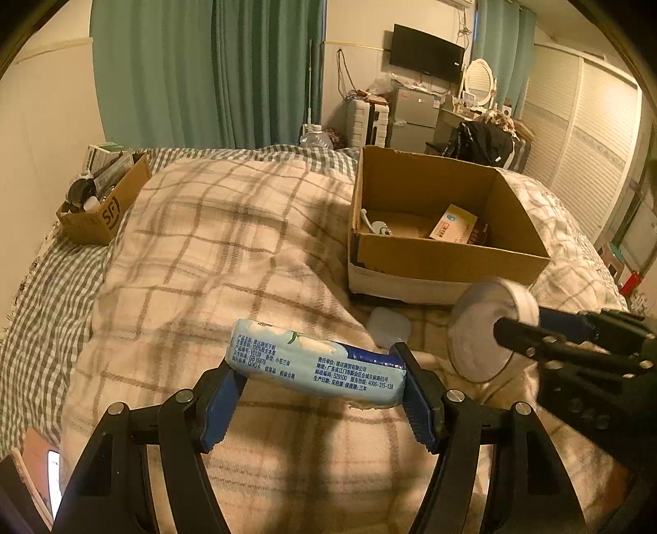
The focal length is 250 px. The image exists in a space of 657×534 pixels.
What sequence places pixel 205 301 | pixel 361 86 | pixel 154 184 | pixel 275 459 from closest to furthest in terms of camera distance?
pixel 275 459
pixel 205 301
pixel 154 184
pixel 361 86

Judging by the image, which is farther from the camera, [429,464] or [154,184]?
[154,184]

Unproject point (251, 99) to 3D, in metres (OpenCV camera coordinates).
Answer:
(-0.594, -1.599, 1.745)

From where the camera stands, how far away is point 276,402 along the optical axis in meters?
0.13

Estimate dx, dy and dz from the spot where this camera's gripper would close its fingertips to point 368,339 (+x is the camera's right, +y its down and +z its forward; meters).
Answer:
(0.042, 0.014, 0.075)

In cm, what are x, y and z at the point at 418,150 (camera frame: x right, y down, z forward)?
(83.7, -110.1, 180.4)

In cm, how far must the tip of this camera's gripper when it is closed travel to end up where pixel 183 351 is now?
9.1

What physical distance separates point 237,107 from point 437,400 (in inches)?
95.95

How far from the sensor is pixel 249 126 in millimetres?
1929

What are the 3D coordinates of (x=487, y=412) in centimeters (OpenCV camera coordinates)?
(5.9, 4.6, 6.5)

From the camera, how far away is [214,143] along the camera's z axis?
1.78m

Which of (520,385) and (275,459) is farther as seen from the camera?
(520,385)

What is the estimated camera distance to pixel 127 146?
2.245 feet

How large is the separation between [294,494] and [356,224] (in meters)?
0.20

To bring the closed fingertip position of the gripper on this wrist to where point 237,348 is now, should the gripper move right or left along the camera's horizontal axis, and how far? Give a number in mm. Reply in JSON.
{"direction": "left", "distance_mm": 30}

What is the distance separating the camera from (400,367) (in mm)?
92

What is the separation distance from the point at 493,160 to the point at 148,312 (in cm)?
164.6

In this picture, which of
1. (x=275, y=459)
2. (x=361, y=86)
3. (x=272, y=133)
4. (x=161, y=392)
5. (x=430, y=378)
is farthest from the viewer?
(x=272, y=133)

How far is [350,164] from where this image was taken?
0.49 metres

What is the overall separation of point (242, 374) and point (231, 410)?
1.6cm

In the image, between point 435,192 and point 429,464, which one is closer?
point 429,464

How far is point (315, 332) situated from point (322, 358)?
9.7cm

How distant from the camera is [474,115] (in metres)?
1.62

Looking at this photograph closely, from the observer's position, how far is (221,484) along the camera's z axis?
0.09m

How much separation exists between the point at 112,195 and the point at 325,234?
409 millimetres

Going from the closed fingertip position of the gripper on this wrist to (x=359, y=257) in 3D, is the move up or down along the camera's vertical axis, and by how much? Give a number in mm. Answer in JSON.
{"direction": "up", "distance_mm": 55}

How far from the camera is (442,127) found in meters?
1.73
